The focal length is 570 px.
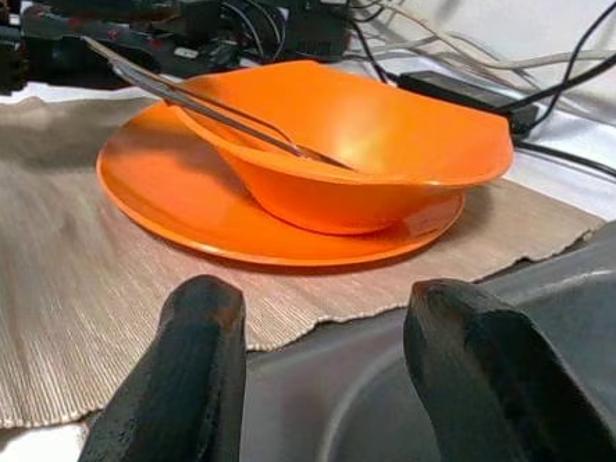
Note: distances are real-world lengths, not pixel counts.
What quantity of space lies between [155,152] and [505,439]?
342 mm

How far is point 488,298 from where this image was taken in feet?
0.294

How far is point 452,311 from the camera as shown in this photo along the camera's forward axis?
0.087 m

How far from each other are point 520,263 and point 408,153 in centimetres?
10.2

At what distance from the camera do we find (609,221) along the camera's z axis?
41.4 centimetres

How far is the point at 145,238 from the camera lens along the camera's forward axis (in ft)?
0.936

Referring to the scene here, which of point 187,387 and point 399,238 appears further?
point 399,238

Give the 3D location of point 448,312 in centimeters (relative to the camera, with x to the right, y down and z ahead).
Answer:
(2.2, 1.3, 8.7)

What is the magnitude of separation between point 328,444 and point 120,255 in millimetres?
137

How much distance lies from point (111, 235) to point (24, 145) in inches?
5.31

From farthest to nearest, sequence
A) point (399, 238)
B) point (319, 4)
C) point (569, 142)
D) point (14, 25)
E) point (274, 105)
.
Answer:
point (319, 4) → point (569, 142) → point (274, 105) → point (399, 238) → point (14, 25)

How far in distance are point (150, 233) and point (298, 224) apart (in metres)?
0.080

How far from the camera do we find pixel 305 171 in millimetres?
245

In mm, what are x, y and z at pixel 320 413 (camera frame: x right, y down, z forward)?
(5, 70, 209)

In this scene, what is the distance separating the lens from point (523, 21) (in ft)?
1.844

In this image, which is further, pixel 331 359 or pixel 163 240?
pixel 163 240

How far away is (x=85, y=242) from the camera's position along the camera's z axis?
0.897ft

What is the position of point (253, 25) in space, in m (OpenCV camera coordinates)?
(-0.062, -0.232, 0.638)

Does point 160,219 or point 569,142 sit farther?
point 569,142

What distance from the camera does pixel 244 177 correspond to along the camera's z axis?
30.2 cm

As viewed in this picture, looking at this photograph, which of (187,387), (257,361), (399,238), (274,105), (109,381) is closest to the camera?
(187,387)

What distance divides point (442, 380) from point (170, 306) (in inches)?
1.82

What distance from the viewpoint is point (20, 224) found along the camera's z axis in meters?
0.280
